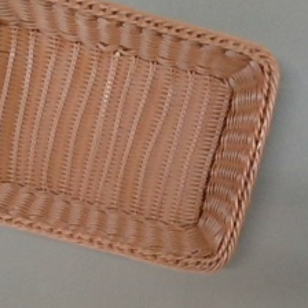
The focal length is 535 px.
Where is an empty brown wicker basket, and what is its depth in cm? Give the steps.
Pixel: (98, 238)
Endpoints: (62, 238), (121, 8)
Size in the image = √((121 - 62)² + (238 - 8)²) = 237 px
True size ≈ 24.4 cm
Depth = focal length · true size / size in the image = 535 · 24.4 / 237 = 55.1 cm
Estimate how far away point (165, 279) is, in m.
0.638
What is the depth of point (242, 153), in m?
0.570
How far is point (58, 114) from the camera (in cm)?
60.1
